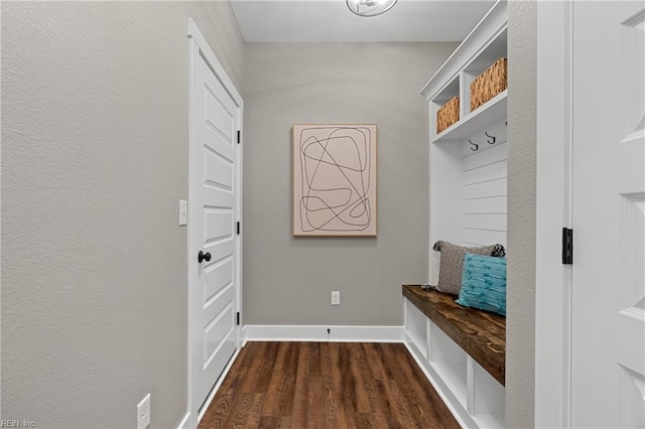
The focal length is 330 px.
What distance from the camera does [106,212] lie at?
1015mm

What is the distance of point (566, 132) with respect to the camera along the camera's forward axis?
853mm

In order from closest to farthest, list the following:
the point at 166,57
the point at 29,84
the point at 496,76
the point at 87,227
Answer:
1. the point at 29,84
2. the point at 87,227
3. the point at 166,57
4. the point at 496,76

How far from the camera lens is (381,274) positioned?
2988mm

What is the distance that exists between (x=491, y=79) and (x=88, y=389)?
2.42 m

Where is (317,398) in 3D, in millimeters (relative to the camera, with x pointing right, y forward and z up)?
(-28, 2004, -1133)

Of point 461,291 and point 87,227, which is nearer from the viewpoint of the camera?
point 87,227

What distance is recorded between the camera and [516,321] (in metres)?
1.05

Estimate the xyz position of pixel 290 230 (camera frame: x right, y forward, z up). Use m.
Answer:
(-0.29, 3.00, -0.14)

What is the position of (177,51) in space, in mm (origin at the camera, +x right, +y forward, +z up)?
(-679, 1526, 764)

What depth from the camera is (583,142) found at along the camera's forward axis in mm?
821

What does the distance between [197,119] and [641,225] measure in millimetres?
1809

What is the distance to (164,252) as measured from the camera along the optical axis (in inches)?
55.5

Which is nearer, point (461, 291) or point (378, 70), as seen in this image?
point (461, 291)

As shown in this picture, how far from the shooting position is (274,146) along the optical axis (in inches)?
118

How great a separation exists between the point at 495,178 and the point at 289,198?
1692 millimetres

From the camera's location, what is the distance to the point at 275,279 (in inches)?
118

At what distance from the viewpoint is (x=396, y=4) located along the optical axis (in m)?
2.50

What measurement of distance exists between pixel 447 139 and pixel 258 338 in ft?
8.12

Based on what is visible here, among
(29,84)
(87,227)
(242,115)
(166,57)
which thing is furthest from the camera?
(242,115)

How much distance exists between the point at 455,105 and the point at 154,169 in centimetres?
222

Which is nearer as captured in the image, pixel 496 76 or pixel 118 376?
pixel 118 376

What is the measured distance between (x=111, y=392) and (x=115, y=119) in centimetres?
88
